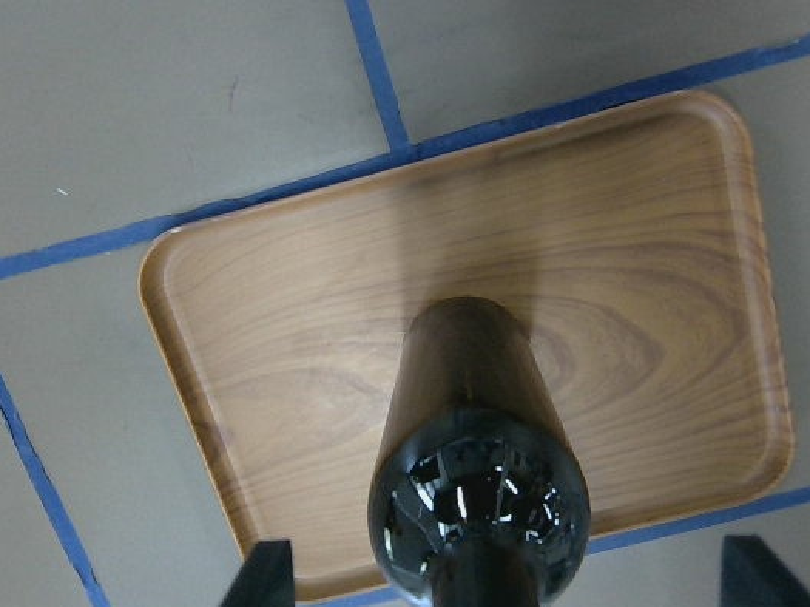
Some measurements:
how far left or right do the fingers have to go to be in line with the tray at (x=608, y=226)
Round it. 3 inches to the right
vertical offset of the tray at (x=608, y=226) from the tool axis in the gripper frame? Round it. 3 inches up
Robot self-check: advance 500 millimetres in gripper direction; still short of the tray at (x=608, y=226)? nope
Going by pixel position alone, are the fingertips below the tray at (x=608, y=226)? yep
